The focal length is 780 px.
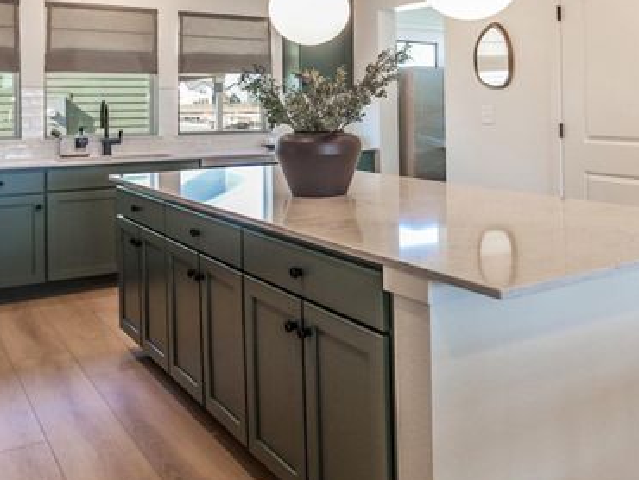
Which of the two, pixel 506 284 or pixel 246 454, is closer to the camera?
pixel 506 284

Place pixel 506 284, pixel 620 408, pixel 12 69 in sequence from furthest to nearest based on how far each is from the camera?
pixel 12 69 → pixel 620 408 → pixel 506 284

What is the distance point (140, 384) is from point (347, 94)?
5.40 ft

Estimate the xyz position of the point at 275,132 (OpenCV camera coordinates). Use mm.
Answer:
(-346, -924, 6828)

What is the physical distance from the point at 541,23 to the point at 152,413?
3.04 m

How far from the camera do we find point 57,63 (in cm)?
592

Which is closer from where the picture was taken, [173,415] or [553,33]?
[173,415]

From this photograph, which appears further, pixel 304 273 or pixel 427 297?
pixel 304 273

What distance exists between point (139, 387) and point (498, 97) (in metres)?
2.77

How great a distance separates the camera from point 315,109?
289 centimetres

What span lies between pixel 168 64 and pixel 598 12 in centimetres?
346

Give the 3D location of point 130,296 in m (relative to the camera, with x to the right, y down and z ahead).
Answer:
(-0.87, 0.27, 3.89)

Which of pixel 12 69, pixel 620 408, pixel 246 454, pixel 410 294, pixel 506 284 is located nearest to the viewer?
pixel 506 284

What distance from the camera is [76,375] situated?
382cm

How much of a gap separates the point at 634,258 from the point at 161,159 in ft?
15.2

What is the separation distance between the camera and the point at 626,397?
75.3 inches

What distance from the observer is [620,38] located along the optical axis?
3.94m

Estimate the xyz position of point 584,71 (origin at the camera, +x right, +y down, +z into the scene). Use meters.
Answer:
(1.48, -0.95, 4.18)

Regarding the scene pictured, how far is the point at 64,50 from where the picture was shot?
5.95 metres

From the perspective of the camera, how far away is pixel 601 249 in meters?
1.65

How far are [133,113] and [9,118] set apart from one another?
84 cm

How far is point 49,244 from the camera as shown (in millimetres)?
5463

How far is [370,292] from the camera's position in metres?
1.76
